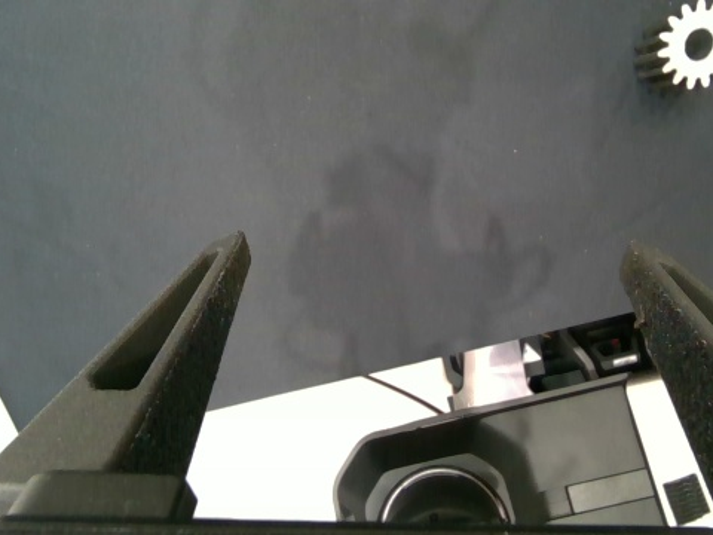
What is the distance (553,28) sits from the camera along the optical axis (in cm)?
25.5

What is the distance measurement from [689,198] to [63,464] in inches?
12.78

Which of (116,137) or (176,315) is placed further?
(116,137)

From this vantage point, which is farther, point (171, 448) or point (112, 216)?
point (112, 216)

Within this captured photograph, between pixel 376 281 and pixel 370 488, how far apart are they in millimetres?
179

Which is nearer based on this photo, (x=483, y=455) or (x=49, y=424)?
(x=49, y=424)

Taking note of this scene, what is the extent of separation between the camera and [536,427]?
35.9cm

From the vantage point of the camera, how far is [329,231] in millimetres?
290

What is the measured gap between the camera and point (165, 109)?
0.275 meters

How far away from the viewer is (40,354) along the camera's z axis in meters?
0.315

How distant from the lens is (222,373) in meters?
0.316

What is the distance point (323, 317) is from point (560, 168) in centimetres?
16.9

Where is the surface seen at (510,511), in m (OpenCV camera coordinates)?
(0.109, 0.173, 0.331)

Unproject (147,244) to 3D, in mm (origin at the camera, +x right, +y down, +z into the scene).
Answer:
(-123, -14, 295)

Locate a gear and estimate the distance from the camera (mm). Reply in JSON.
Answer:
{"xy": [697, 43], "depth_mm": 238}

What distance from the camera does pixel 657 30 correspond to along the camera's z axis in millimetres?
250

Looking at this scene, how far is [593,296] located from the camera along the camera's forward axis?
0.960 feet

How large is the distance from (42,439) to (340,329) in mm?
237
